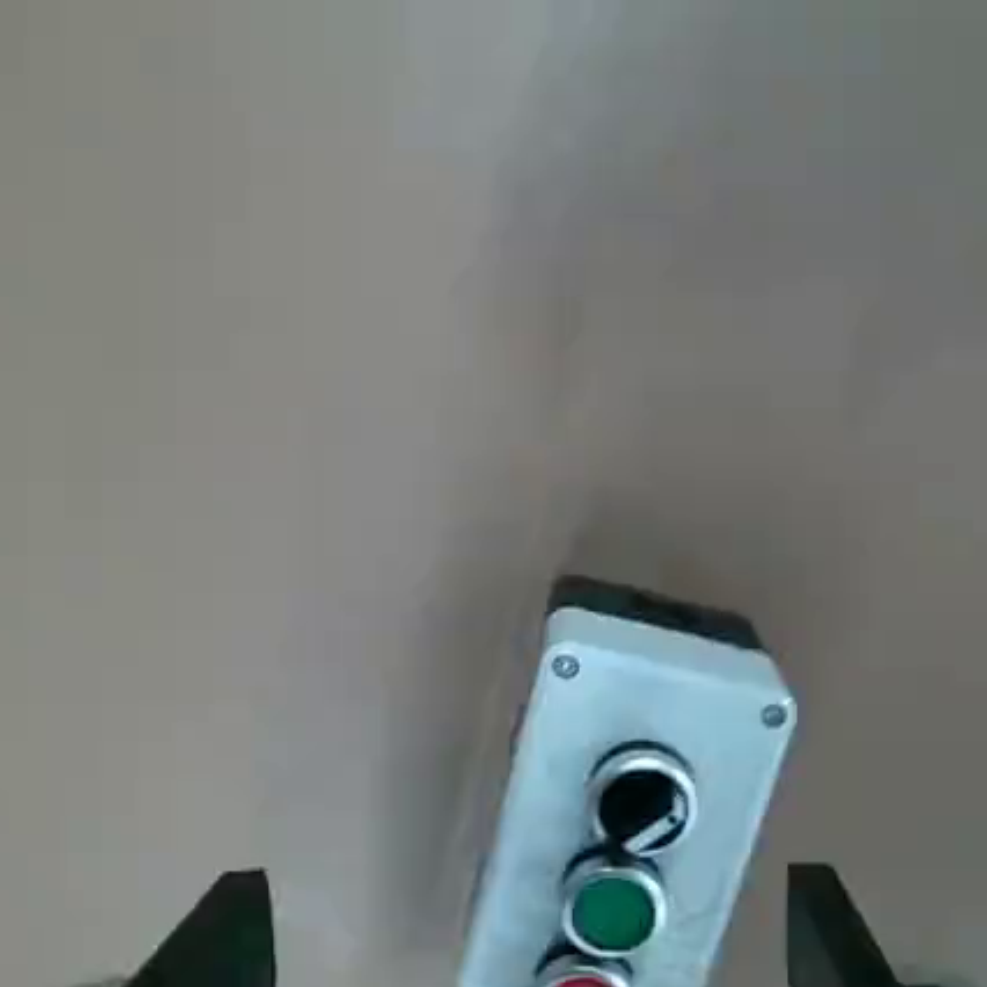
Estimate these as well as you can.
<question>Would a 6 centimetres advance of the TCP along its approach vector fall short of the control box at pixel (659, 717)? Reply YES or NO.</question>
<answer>YES</answer>
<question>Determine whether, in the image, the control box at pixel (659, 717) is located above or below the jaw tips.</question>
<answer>above</answer>
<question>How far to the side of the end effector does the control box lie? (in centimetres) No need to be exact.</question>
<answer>3 centimetres right</answer>
